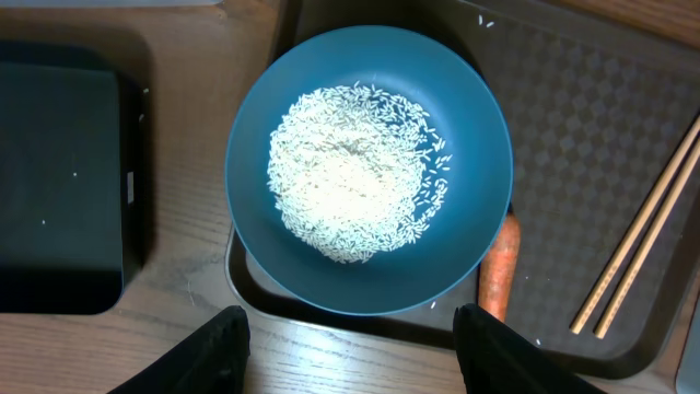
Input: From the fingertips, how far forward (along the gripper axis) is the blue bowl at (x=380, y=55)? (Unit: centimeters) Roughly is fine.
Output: 21 cm
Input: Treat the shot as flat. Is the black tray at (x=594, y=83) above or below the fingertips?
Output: Above
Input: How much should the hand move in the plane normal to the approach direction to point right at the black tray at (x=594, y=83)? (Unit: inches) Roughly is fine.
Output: Right by 8 in and up by 1 in
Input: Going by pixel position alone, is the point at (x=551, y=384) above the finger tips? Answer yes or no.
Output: No
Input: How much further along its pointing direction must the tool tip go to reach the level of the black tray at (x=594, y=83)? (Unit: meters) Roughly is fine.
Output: 0.24 m
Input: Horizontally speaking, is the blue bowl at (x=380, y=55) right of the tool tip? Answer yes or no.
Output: Yes
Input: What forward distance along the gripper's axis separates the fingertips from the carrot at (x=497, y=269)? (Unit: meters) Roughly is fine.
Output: 0.17 m
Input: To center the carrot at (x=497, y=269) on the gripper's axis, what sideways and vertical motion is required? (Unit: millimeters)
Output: Right by 119 mm and down by 109 mm
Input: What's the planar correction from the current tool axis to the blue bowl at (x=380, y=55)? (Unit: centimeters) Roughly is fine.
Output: Right by 2 cm and up by 5 cm
